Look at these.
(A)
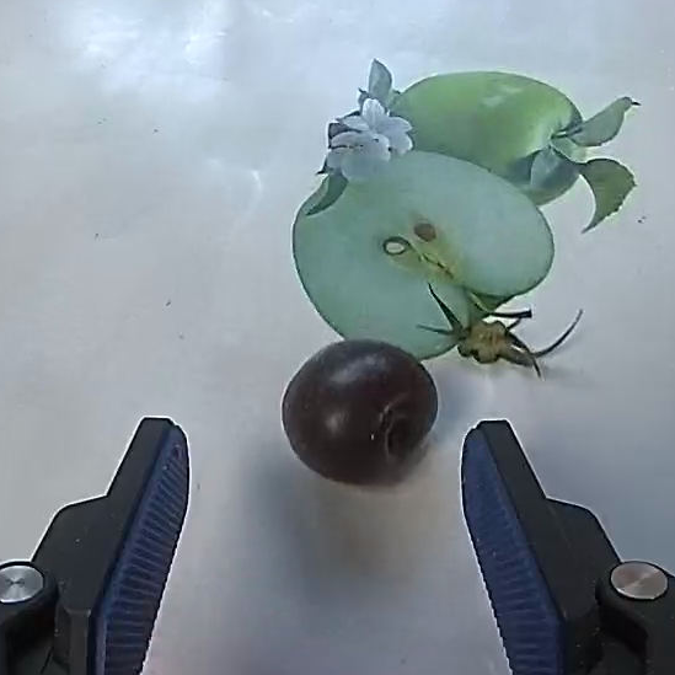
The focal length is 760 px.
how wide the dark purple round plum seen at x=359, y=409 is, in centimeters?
2.8 cm

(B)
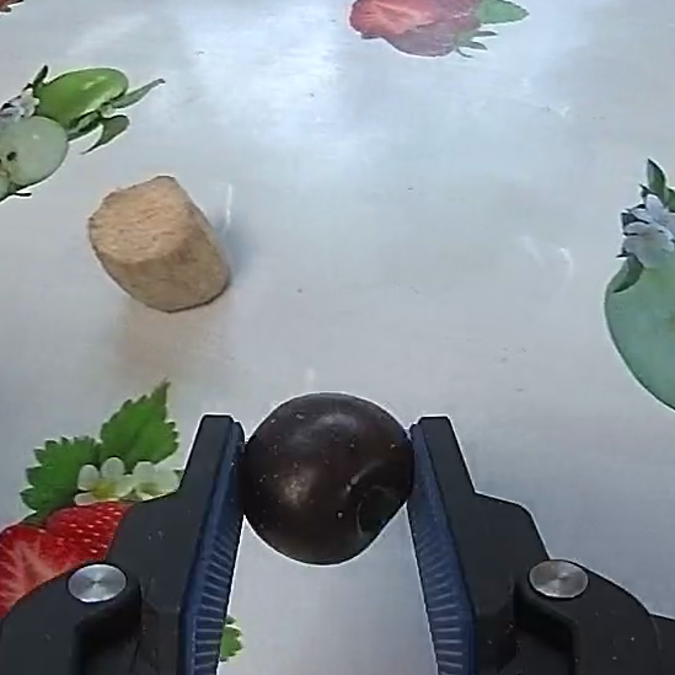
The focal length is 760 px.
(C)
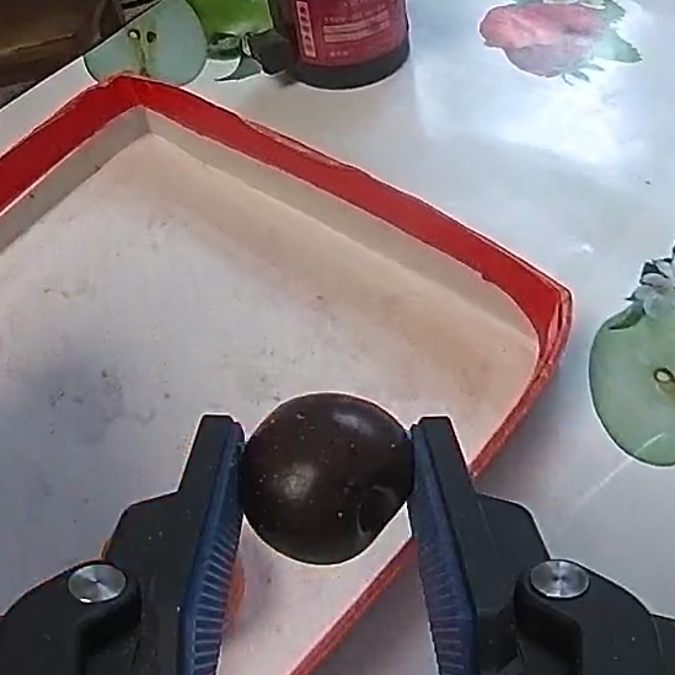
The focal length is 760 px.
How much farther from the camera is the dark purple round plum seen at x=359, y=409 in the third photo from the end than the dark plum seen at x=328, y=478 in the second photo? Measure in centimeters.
2.5 cm

